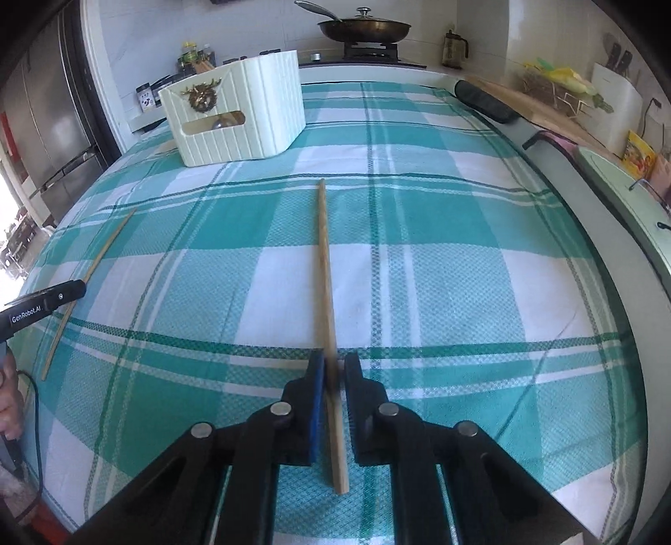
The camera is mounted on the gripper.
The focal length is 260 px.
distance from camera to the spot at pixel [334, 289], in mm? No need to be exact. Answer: 157 mm
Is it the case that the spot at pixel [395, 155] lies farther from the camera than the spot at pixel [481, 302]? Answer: yes
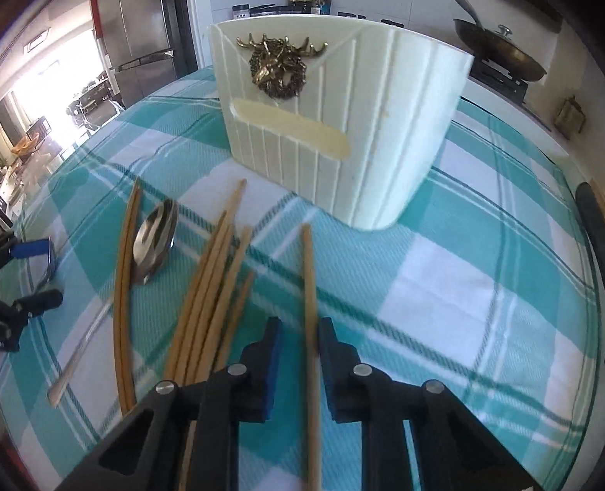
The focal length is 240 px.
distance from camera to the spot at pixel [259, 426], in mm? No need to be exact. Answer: 93 mm
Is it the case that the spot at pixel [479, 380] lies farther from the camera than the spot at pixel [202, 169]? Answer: no
